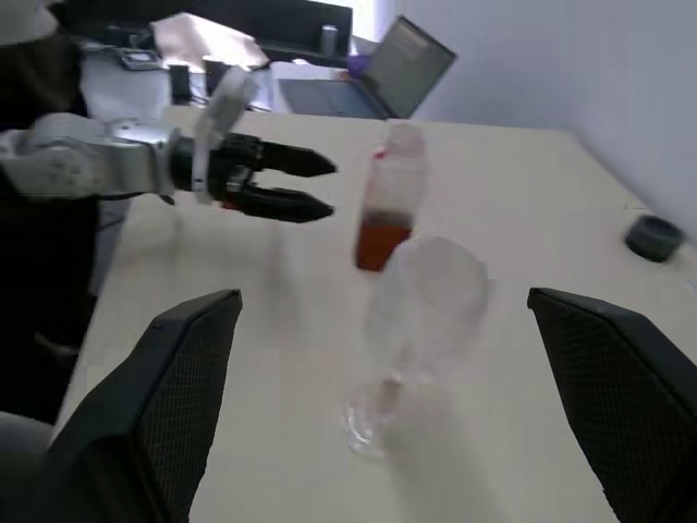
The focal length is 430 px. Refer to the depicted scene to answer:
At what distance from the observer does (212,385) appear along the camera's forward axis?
0.270ft

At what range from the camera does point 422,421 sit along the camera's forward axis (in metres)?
0.35

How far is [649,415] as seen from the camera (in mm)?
64

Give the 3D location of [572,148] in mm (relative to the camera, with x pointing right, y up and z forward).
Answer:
(438, 219, 818)

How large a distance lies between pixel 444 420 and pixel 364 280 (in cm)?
16.8

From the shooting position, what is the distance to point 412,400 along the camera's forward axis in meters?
0.37

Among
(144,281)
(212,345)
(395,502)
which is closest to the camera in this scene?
(212,345)

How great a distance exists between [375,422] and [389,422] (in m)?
0.01

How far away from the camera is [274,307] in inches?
16.52

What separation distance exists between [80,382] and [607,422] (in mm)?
374

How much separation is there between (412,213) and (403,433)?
0.672 feet

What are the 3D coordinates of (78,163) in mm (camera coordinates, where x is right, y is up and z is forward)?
(-220, 82, 352)

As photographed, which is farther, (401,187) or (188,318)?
(401,187)

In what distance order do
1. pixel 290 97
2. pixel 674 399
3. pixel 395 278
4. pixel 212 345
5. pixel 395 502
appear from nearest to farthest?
pixel 674 399 < pixel 212 345 < pixel 395 278 < pixel 395 502 < pixel 290 97

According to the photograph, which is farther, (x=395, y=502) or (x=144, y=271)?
(x=144, y=271)

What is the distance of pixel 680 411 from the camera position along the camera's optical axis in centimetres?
6.0

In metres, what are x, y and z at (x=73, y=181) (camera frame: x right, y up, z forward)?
(-0.228, 0.069, 0.358)

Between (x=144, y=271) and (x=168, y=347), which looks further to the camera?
(x=144, y=271)

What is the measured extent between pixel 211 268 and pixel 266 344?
0.364 feet

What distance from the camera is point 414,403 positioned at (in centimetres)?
36.4

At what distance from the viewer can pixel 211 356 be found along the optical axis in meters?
0.08

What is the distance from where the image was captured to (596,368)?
0.253ft

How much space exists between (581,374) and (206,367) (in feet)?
0.23
